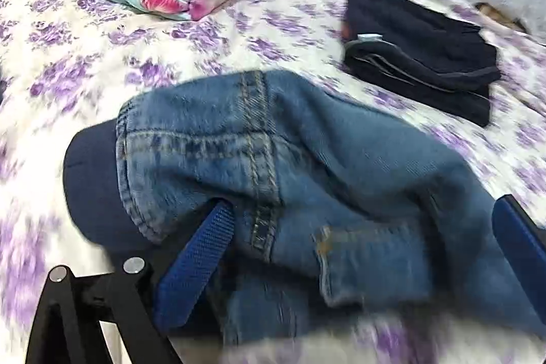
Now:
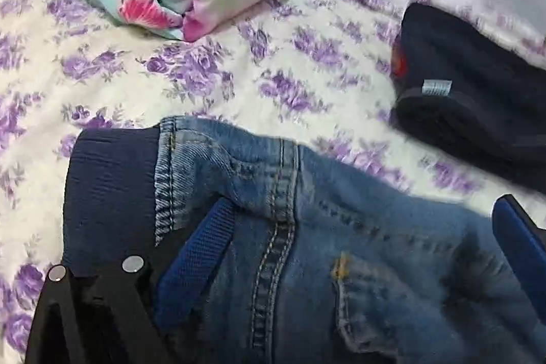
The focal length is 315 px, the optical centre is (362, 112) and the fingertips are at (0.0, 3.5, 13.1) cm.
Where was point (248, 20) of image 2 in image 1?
[231, 6]
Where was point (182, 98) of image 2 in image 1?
[200, 51]
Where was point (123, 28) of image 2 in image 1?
[144, 15]
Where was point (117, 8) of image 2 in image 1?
[140, 0]
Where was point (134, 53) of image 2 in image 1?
[159, 28]
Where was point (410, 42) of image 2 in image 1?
[352, 11]
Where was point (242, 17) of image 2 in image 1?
[227, 3]
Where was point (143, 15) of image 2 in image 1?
[162, 3]
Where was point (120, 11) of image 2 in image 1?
[143, 2]
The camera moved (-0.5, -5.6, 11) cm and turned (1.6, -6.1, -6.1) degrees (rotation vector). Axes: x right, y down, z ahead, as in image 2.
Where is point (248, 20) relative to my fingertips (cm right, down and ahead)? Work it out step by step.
In image 1: (231, 6)
Lens distortion: too large to triangulate
Depth ≈ 28.8 cm
Right of the camera ≈ -11.2 cm
Down from the camera ≈ -9.0 cm
Offset = (right, down, depth) - fingertips = (-11.2, -9.0, 28.8) - (0.0, 3.5, 13.1) = (-11.2, -12.5, 15.7) cm
Is that point where the fingertips would close? no
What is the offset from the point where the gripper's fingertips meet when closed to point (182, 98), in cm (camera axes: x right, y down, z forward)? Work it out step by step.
In image 1: (200, 51)
Lens distortion: large, but it mostly cancels out here
Corrected for the turn = (200, 51) rotated by (-1.6, 6.1, 6.1) degrees = (247, 48)
Parallax in x = 247 - 182 = 65 px
Pixels from centre = 247 - 362 = -115 px
Depth = (focal length * move right - pixels from centre * move ahead) / parallax = (315 * (-0.5) - (-115) * 11) / 65 = (-157.5 - (-1265)) / 65 = 1107.5 / 65 = 17.0 cm
Right of the camera ≈ -11.1 cm
Down from the camera ≈ -0.8 cm
Offset = (right, down, depth) - fingertips = (-11.1, -0.8, 17.0) - (0.0, 3.5, 13.1) = (-11.1, -4.3, 3.9) cm
Is that point where the fingertips would close? no
